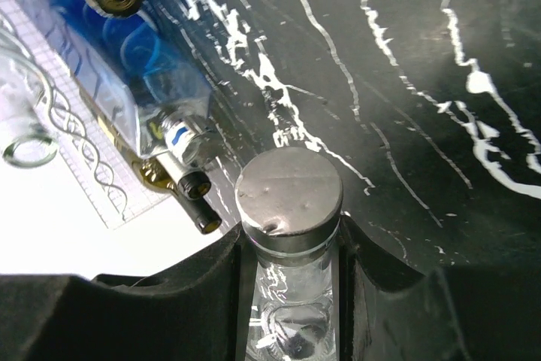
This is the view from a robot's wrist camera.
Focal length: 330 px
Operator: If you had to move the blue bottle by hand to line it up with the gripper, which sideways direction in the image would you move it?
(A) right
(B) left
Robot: A
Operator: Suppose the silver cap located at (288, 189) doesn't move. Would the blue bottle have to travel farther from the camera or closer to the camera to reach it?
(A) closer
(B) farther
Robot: A
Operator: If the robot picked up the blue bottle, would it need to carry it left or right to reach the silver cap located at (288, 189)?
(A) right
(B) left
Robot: A
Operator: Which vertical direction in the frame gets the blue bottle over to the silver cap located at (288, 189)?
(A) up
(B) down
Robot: B
